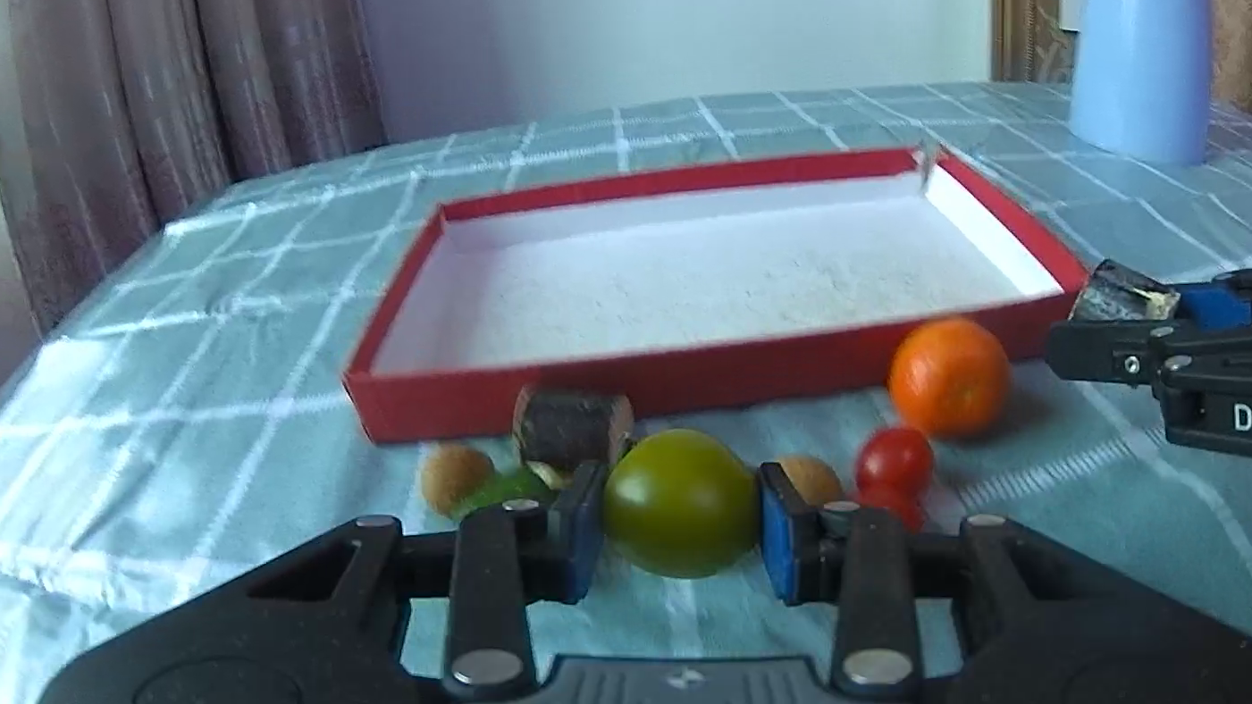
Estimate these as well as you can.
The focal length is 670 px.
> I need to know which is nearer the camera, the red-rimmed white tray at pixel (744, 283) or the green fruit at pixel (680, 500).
The green fruit, I think.
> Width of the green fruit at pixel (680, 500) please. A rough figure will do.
3 centimeters
